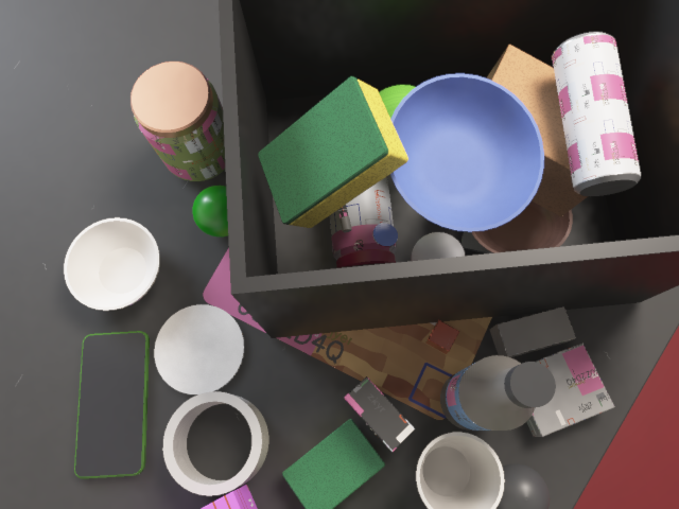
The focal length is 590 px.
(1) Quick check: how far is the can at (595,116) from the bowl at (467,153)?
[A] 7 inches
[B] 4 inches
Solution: B
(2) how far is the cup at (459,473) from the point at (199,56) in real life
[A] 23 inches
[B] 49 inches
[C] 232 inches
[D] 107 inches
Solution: A
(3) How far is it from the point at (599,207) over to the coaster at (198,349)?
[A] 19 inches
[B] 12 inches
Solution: A
